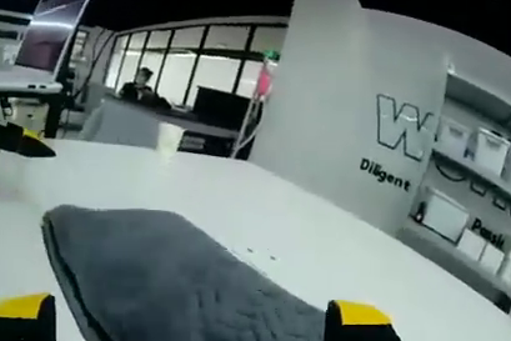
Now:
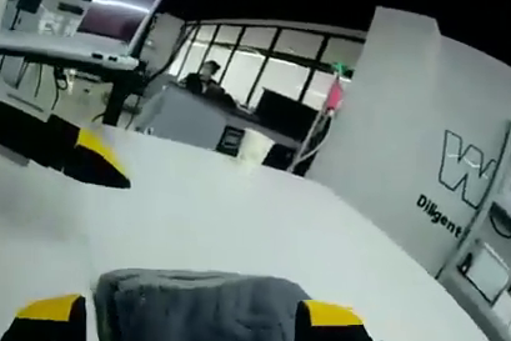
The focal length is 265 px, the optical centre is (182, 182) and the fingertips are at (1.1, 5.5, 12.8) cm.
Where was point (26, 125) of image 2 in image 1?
out of view
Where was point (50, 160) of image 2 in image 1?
[13, 147]
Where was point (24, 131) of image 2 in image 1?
out of view
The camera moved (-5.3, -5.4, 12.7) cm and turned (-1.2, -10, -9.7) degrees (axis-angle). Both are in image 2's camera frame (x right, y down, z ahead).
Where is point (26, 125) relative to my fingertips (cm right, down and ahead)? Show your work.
Same point in image 1: out of view, so can't triangulate
Depth by eye: about 14.3 cm
Right of the camera: about -9.8 cm
Down from the camera: about -3.6 cm
From the fingertips = (right, down, depth) - fingertips = (-9.8, -3.6, 14.3) - (1.1, 5.5, 12.8) = (-10.9, -9.1, 1.5) cm
Would the fingertips close on that exact spot? no
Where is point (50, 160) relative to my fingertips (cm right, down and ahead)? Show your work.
Same point in image 1: (13, 147)
Lens distortion: too large to triangulate
Depth by eye: about 16.1 cm
Right of the camera: about -8.8 cm
Down from the camera: about -1.5 cm
From the fingertips = (right, down, depth) - fingertips = (-8.8, -1.5, 16.1) - (1.1, 5.5, 12.8) = (-9.9, -7.0, 3.3) cm
Would the fingertips close on that exact spot? no
